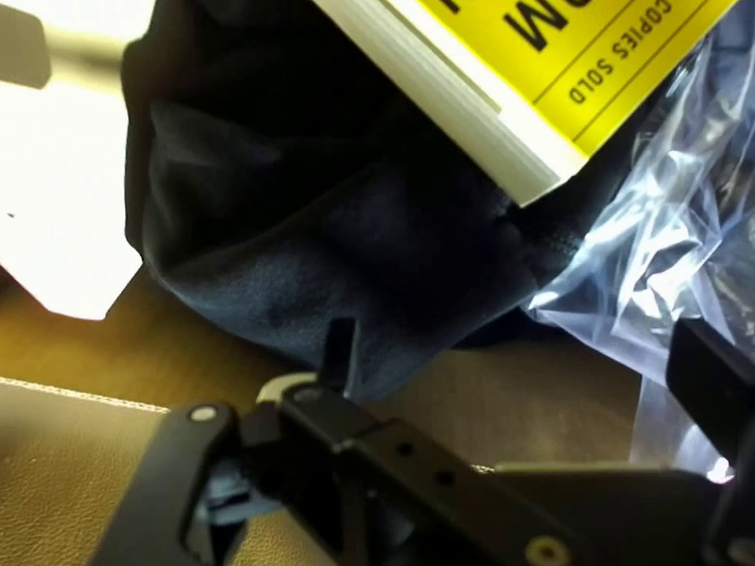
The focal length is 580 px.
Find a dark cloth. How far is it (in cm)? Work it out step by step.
Location: (317, 215)
Opposite edges: (126, 98), (531, 293)
Size in the image = sqrt((531 - 126)^2 + (293 - 98)^2) = 449 px
True size: about 18.2 cm
Distance from the camera = focal length * true size / size in the image = 580 * 18.2 / 449 = 23.5 cm
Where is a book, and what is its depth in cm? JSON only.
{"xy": [527, 73], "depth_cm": 17.1}
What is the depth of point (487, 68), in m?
0.17
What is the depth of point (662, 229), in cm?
24.6
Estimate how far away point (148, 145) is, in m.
0.24
